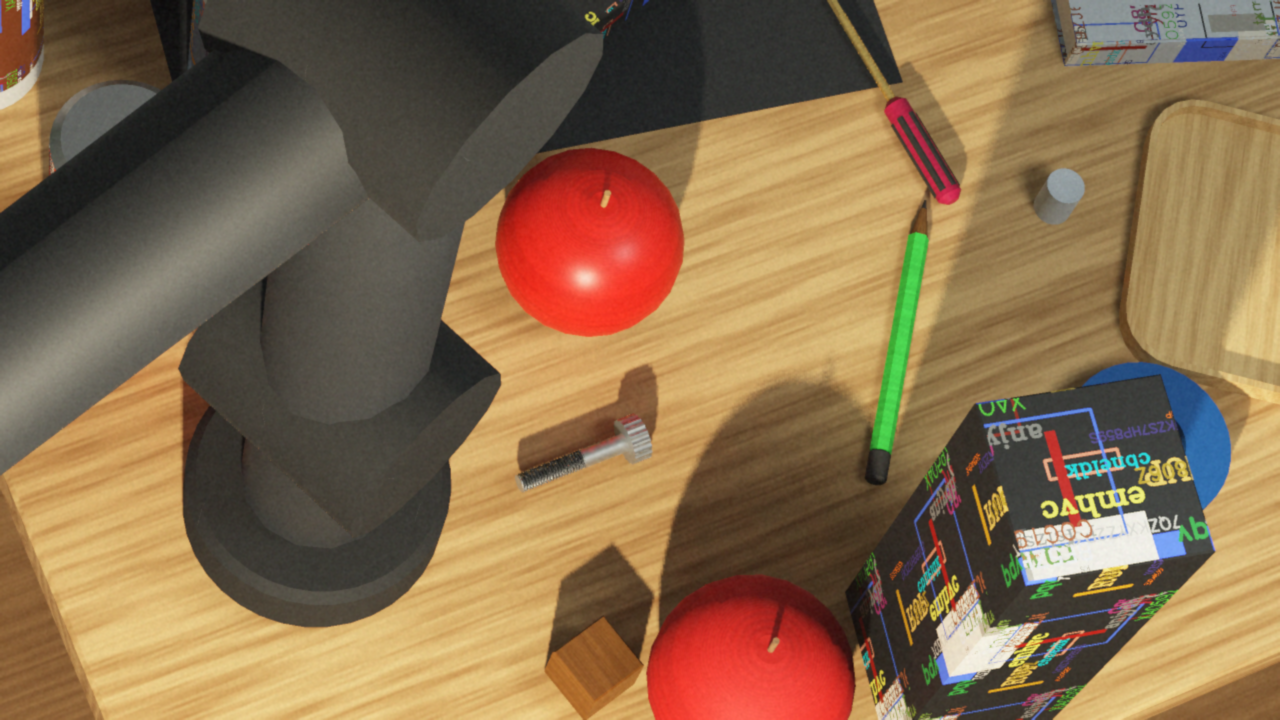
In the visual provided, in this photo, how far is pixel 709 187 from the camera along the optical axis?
4.466ft

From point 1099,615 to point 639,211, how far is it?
252mm

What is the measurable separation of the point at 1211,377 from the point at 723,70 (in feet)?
0.80

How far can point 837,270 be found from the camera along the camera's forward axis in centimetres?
135.6

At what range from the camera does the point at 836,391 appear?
133.4 centimetres

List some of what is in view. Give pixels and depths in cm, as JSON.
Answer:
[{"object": "screwdriver", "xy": [908, 126], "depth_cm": 137.5}, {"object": "box", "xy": [1029, 554], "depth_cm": 109.8}]

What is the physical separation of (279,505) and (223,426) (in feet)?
0.18

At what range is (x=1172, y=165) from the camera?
1.40 meters

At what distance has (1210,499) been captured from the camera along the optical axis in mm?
1322

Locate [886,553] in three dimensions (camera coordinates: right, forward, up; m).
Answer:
(0.094, 1.238, -0.074)

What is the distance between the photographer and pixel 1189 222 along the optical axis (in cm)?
139.0

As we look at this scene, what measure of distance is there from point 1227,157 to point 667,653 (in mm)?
367

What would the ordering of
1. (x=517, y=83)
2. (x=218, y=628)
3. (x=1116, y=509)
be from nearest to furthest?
(x=517, y=83), (x=1116, y=509), (x=218, y=628)

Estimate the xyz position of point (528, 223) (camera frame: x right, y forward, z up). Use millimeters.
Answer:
(-44, 1274, 54)

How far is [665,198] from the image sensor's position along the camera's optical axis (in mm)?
1288

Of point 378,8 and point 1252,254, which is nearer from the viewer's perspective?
point 378,8

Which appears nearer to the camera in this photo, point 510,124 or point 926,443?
point 510,124

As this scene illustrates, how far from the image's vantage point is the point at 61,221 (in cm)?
90.4
